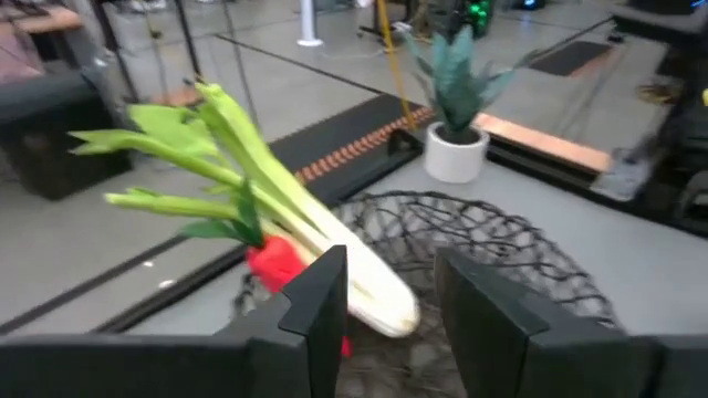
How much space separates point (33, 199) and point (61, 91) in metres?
0.746

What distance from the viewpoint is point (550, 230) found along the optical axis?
52.6 centimetres

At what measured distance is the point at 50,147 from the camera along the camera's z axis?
6.911 ft

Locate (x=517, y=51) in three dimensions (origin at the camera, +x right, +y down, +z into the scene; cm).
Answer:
(185.7, -175.3, 412.4)

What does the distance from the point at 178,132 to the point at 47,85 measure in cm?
248.3

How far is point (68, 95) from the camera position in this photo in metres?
2.085

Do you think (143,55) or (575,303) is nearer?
(575,303)

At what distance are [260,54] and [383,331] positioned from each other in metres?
4.453

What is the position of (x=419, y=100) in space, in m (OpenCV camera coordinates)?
(0.544, -0.887, 3.099)

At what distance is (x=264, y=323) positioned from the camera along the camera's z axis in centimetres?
6.2

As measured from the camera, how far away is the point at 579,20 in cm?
498.8

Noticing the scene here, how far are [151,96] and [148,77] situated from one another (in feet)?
1.430

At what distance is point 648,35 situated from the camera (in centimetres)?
105.3

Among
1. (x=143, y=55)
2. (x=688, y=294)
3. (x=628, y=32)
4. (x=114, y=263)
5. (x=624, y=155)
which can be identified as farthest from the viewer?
(x=143, y=55)

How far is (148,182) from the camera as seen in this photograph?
90.34 inches

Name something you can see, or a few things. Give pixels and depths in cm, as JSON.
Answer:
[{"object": "leek", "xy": [277, 210], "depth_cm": 32.8}]

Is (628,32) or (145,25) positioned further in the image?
(145,25)

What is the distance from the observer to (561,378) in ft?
0.163
